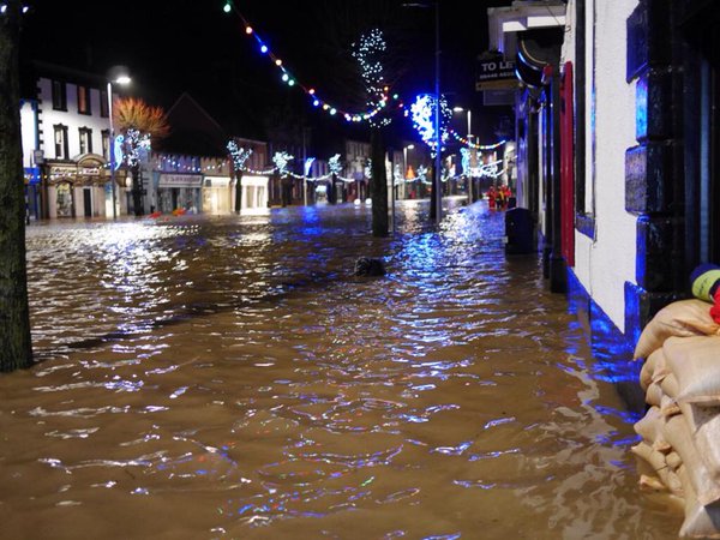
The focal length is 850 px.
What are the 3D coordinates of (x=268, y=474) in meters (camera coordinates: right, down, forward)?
(-0.45, 1.01, 4.20)

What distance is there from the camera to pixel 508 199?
38.6 metres

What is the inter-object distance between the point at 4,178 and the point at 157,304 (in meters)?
4.12

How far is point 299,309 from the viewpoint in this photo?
9.66 metres

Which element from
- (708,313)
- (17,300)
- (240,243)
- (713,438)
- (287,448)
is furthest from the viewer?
(240,243)

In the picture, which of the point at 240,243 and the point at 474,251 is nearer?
the point at 474,251

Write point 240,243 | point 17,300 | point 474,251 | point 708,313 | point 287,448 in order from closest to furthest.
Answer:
point 708,313
point 287,448
point 17,300
point 474,251
point 240,243

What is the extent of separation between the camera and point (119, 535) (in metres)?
3.49

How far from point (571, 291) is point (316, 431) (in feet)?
17.5

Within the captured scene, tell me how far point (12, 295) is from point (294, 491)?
138 inches

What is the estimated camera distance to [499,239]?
20812 mm

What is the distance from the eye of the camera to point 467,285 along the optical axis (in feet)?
38.0

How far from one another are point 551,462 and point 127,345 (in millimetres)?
4525

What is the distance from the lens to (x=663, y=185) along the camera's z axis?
427 centimetres

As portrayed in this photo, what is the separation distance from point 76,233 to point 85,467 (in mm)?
26351

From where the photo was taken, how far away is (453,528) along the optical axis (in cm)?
349

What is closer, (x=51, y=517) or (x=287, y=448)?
(x=51, y=517)

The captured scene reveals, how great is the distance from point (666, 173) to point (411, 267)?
1013 centimetres

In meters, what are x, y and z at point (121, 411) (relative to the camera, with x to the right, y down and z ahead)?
(-1.50, 0.89, 5.38)

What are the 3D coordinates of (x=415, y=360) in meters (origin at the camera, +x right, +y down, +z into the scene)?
(0.44, 0.72, 6.74)

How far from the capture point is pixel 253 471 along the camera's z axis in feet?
13.9

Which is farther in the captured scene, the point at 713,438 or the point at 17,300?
the point at 17,300

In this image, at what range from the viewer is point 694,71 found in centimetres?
416
